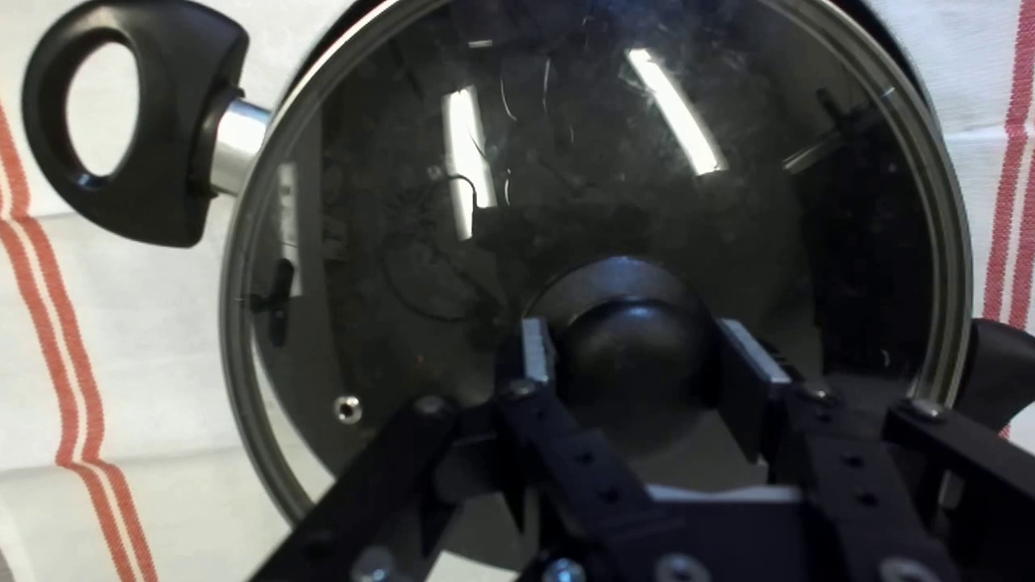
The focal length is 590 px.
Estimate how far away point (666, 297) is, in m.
0.162
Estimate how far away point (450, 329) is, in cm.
20.5
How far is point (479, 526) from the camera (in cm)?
21.8
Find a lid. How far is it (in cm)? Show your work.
Position in the image: (540, 156)
Endpoints: (227, 267), (960, 216)
Span in the image = √((960 − 227)² + (267 − 216)²) = 735 px
Physical span ≈ 24.7 cm
Distance = focal length × physical span ÷ span in the image = 590 × 24.7 ÷ 735 = 19.8 cm
